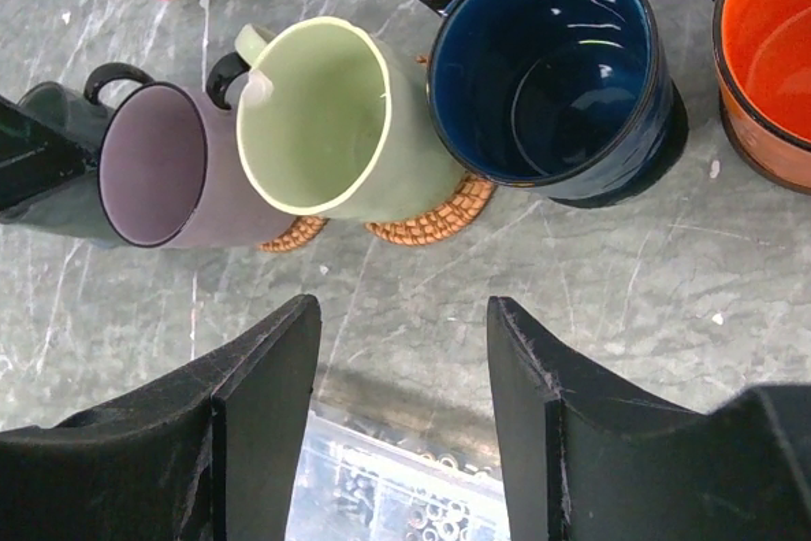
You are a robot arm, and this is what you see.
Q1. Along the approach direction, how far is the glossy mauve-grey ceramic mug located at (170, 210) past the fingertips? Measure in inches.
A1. 6.0 inches in the pointing direction.

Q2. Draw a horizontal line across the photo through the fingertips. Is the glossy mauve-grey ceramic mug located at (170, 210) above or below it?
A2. In the photo, the glossy mauve-grey ceramic mug located at (170, 210) is above the fingertips.

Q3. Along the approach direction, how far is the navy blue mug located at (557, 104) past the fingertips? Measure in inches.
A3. 6.3 inches in the pointing direction.

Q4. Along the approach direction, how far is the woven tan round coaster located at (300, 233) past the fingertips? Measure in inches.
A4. 6.3 inches in the pointing direction.

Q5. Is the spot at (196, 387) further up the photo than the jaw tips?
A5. No.

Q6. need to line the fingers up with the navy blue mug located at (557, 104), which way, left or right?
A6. Right, as far as I can tell.

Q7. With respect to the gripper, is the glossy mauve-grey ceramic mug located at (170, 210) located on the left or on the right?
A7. Left, that's it.

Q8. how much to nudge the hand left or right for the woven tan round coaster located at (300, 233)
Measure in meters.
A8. Roughly 0.074 meters left.

